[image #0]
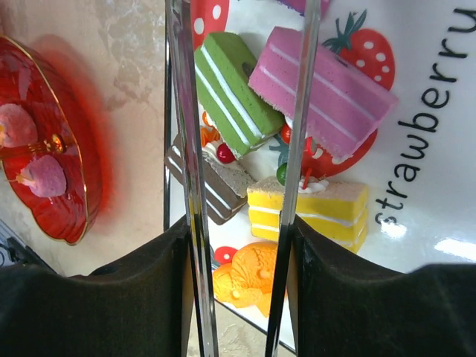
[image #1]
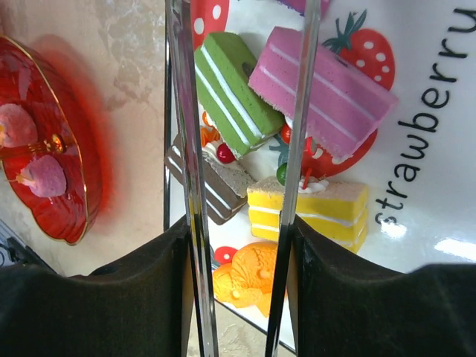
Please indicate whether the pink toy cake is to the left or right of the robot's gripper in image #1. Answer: Left
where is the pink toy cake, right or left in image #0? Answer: Left
